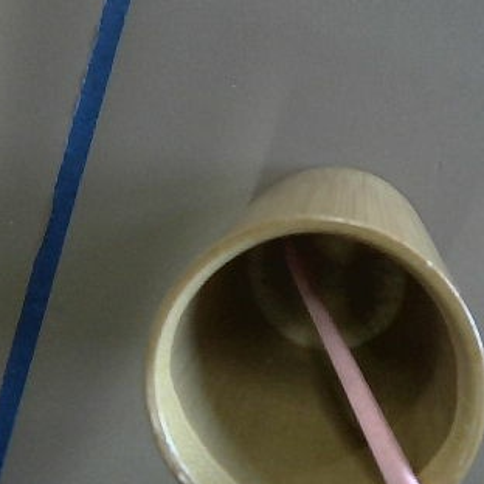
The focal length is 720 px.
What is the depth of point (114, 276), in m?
0.304
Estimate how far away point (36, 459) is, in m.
0.313
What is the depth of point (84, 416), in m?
0.310
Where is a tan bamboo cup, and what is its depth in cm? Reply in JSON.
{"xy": [256, 430], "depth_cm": 20.9}
